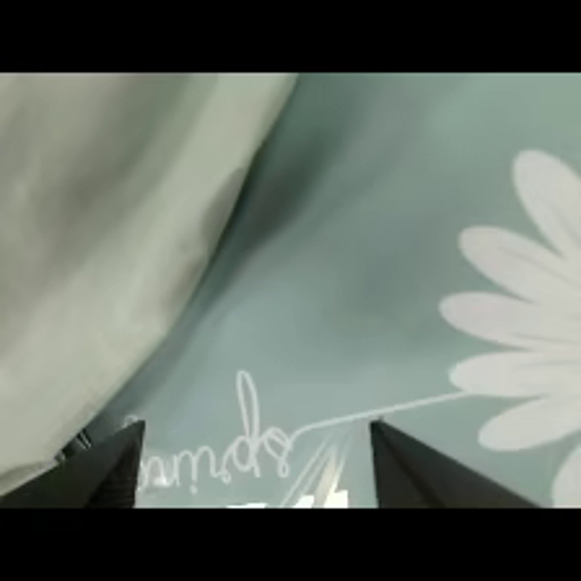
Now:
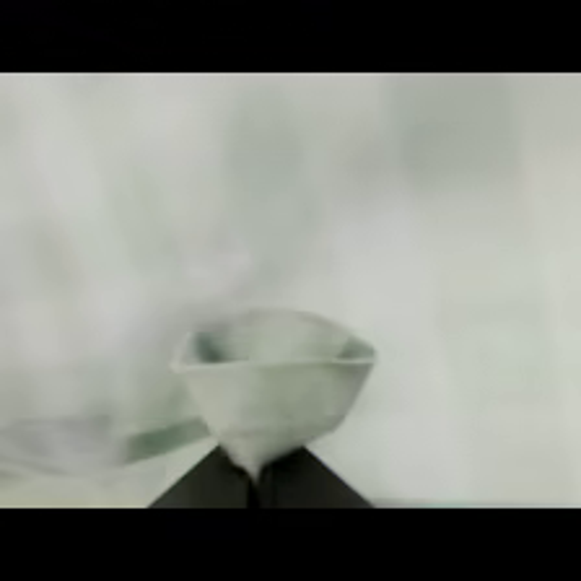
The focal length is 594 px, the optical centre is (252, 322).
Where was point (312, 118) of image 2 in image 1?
out of view
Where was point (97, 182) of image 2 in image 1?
out of view
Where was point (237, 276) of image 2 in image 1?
out of view
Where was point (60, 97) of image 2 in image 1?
out of view
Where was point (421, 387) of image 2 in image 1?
out of view
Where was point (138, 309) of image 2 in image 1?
out of view
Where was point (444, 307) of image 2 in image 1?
out of view
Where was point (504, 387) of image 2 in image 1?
out of view
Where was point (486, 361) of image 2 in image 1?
out of view
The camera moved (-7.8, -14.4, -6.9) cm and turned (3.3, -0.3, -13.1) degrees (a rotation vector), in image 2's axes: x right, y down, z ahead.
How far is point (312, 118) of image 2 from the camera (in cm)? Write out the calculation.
Same point in image 1: out of view, so can't triangulate
Estimated depth ≈ 24.6 cm
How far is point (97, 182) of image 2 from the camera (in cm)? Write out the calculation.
Same point in image 1: out of view, so can't triangulate
Estimated depth ≈ 31.9 cm
